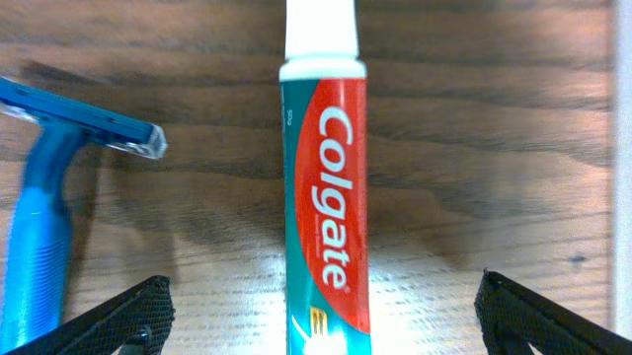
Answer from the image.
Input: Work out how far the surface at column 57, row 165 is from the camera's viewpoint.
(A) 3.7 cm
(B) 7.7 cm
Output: B
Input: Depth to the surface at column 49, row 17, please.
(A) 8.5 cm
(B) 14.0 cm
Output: A
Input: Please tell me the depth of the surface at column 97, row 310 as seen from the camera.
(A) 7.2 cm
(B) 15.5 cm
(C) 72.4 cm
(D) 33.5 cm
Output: A
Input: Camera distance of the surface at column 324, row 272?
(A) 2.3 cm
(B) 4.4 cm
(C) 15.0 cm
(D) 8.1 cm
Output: D
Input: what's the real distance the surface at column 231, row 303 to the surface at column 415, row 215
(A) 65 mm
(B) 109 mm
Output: A
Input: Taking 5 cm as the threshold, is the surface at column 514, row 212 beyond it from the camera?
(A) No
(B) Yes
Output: B
